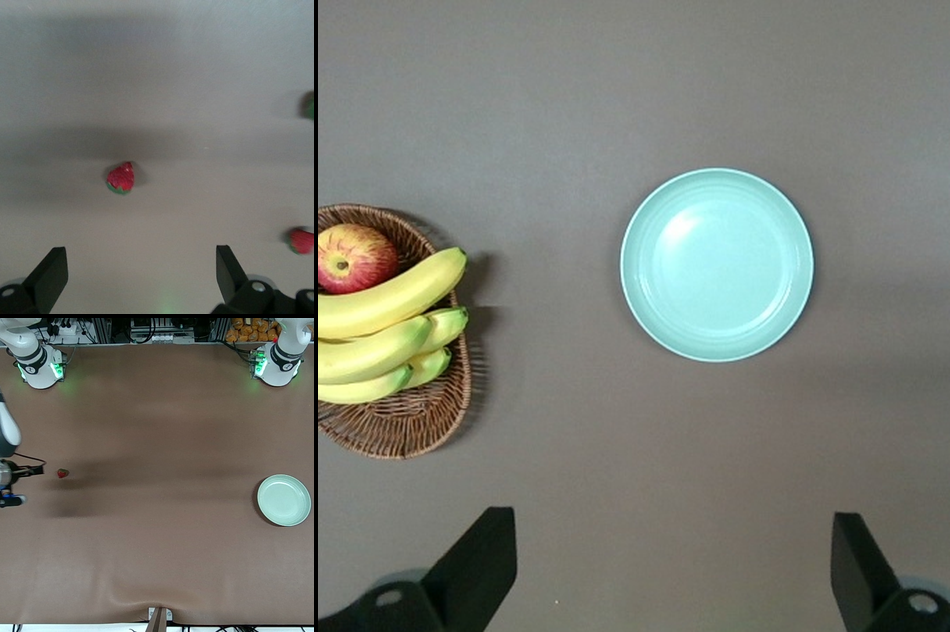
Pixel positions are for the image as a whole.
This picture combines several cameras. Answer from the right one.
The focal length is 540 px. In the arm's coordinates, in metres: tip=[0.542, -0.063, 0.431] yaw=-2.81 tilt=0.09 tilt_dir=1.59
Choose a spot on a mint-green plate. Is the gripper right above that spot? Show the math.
Mint-green plate: at (717, 265)
Spot straight below the gripper: (709, 330)
Error right in the picture: about 0.009 m
Error up in the picture: about 0.069 m
Picture right, in the arm's axes = (cos(yaw), sin(yaw)) = (cos(-2.81), sin(-2.81)) = (-0.946, -0.326)
Picture up, in the arm's axes = (-sin(yaw), cos(yaw)) = (0.326, -0.946)
Move = error right * picture right + error up * picture up = 0.009 * (-0.946, -0.326) + 0.069 * (0.326, -0.946) = (0.014, -0.068) m
Target = tip + move = (0.542, -0.063) + (0.014, -0.068) = (0.556, -0.131) m
Distance to move = sqrt(0.014^2 + (-0.068)^2) = 0.069 m
Lined up (within 0.02 m)? 0.069 >= 0.02, so no
